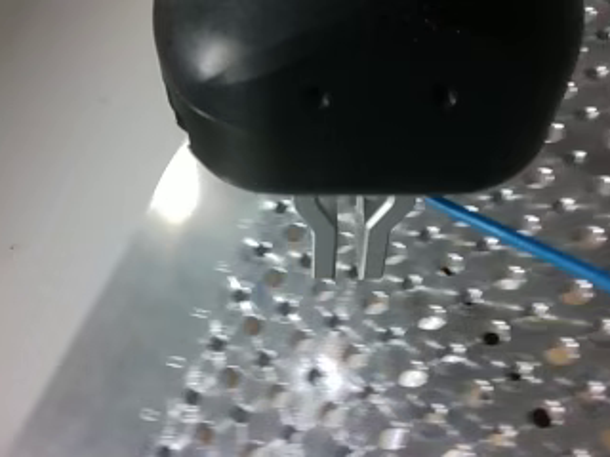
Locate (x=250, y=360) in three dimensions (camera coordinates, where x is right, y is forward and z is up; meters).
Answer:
(-0.019, 0.203, -0.047)

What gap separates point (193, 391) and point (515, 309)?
0.371 ft

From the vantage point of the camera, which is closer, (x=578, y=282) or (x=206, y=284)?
(x=578, y=282)

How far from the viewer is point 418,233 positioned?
0.210m

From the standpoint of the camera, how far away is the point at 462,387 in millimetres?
178

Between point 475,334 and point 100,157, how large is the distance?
193 mm

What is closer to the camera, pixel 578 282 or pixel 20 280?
pixel 578 282

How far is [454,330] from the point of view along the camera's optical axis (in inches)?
7.40

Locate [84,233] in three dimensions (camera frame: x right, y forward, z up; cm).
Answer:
(-9.8, 25.9, -0.2)

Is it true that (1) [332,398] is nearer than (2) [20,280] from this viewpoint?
Yes

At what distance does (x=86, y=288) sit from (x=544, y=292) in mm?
177

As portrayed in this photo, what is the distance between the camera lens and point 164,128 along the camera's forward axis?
27.8 cm

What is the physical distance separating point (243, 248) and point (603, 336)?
128mm

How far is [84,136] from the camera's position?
291 mm

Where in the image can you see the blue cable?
(559, 261)

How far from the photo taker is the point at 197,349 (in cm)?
21.1

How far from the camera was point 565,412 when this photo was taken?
0.167m

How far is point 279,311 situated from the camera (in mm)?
210
